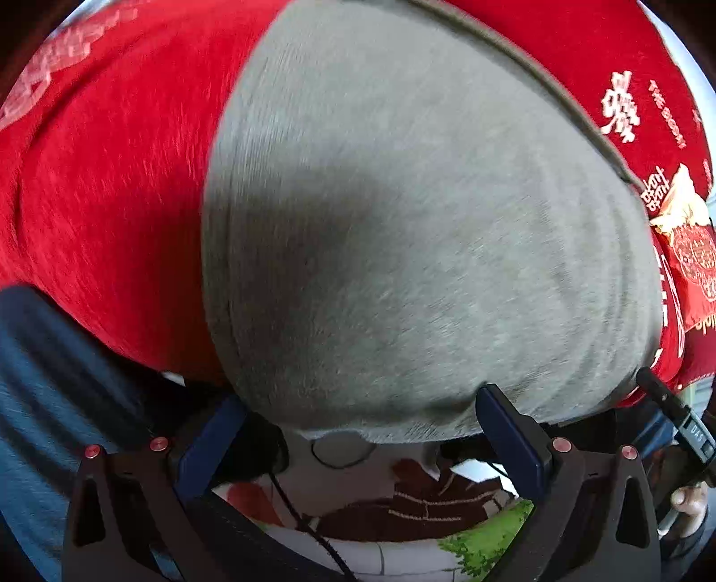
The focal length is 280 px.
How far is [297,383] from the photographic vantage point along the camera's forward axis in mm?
91

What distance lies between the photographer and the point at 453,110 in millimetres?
77

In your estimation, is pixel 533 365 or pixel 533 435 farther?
pixel 533 365

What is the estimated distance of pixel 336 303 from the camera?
0.271ft

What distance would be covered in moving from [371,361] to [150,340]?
0.271ft

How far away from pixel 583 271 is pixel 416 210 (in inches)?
3.48

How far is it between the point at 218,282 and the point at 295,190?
3.6cm

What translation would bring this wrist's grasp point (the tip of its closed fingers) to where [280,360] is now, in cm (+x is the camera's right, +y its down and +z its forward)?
(-2.6, -1.7, -4.4)

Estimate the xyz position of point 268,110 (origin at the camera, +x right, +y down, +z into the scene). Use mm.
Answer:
(-28, -59, 64)

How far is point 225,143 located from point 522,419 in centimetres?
13.1

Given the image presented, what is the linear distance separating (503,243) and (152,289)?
12.2cm

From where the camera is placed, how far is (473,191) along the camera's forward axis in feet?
0.264

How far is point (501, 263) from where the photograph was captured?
0.088 metres

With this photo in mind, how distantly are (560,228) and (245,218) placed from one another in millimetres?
118

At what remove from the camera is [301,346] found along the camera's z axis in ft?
0.282

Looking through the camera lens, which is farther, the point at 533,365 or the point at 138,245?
the point at 533,365

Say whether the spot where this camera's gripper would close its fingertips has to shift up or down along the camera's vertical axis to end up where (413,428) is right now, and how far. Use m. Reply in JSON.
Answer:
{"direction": "down", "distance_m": 0.019}

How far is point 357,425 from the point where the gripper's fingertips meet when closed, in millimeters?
29

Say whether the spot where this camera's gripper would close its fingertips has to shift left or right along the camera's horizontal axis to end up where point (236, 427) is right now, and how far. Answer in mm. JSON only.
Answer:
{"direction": "left", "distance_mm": 49}

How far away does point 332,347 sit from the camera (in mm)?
87

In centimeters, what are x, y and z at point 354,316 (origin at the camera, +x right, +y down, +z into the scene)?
(-0.2, 0.3, 8.4)

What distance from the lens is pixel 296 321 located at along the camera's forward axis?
0.272 feet

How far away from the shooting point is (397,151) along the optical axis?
7.4cm

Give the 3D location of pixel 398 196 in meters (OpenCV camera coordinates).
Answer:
(0.011, -0.032, 0.076)

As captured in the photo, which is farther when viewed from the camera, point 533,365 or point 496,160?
point 533,365
